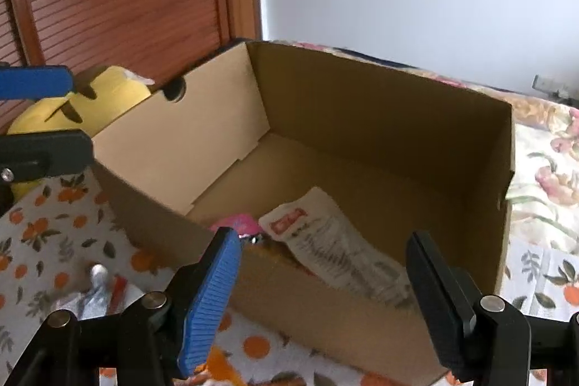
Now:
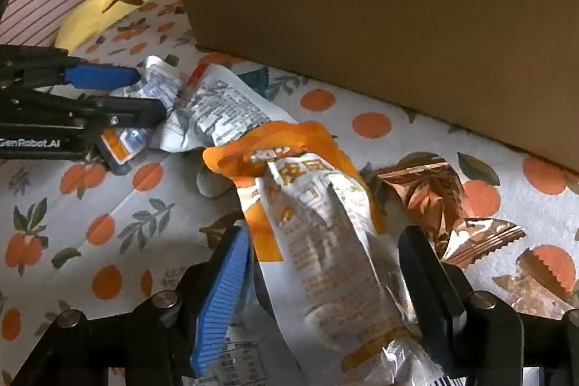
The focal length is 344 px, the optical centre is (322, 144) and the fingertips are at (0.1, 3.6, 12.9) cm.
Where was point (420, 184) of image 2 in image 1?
out of view
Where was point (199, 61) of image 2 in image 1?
[131, 260]
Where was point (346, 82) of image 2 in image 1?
[239, 309]
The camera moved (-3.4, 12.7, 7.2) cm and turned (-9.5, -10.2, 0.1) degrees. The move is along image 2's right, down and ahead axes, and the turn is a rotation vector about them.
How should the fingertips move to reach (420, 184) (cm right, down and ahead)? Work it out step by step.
In image 1: out of view, so can't triangulate
Estimated depth ≈ 14.0 cm
Right of the camera = (x - centre x) · depth / focal length = (420 - 322) · 14.0 / 344 = 4.0 cm
Down from the camera = (y - centre y) · depth / focal length = (184 - 144) · 14.0 / 344 = 1.6 cm
Offset = (right, down, depth) - fingertips = (4.0, 1.6, 14.0) - (0.1, 3.6, 12.9) = (3.9, -2.0, 1.1) cm
If I closed now, would that point be between the fingertips? no
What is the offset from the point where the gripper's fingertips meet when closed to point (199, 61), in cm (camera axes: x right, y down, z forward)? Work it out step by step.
In image 1: (131, 260)
Lens distortion: too large to triangulate
Estimated depth ≈ 25.5 cm
Right of the camera ≈ -9.8 cm
Down from the camera ≈ -6.6 cm
Offset = (right, down, depth) - fingertips = (-9.8, -6.6, 25.5) - (0.1, 3.6, 12.9) = (-9.9, -10.2, 12.6) cm
If I closed now, would that point be between the fingertips? no
